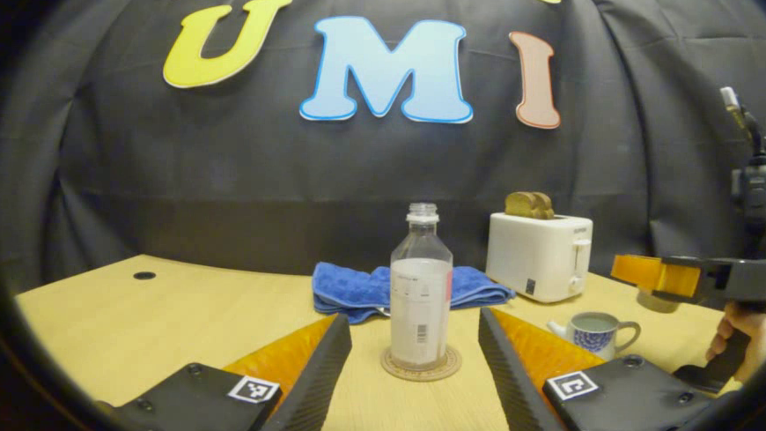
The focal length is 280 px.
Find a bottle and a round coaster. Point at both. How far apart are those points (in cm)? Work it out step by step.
Bottle: at (423, 256), depth ≈ 26.2 cm
Round coaster: at (419, 375), depth ≈ 24.1 cm
Gap across the image ≈ 15.1 cm
Depth gap = 26.2 − 24.1 = 2.1 cm
Distance = √(gap across the image² + depth gap²) = √(15.1² + 2.1²) = 15.2 cm
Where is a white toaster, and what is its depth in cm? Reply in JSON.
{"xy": [536, 246], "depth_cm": 46.2}
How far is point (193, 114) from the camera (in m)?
0.57
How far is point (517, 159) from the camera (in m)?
0.63
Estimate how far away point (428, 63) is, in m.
0.59
